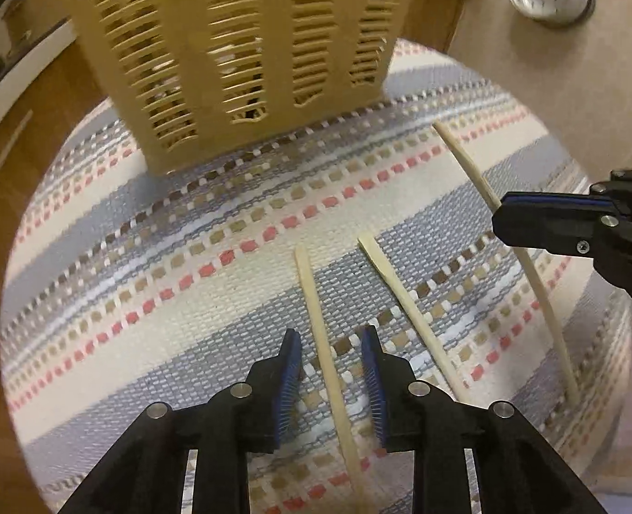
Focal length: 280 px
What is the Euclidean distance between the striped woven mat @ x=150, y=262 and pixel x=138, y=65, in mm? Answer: 109 millimetres
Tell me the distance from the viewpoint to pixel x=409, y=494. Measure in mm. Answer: 101 millimetres
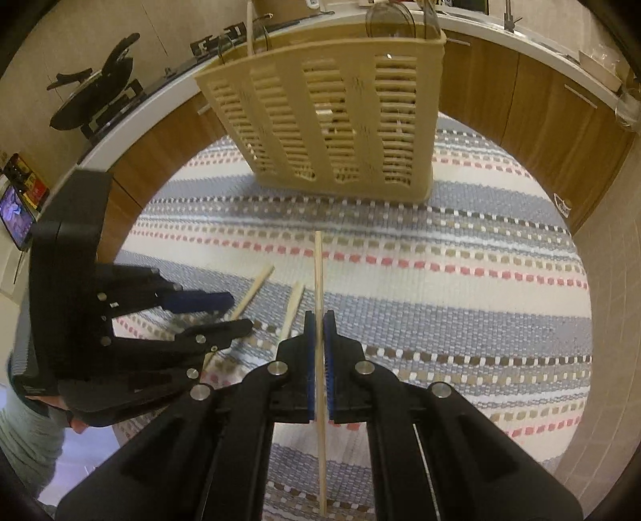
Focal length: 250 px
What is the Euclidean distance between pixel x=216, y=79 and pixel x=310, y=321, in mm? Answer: 186 millimetres
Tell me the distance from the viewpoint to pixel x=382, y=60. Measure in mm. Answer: 101 millimetres
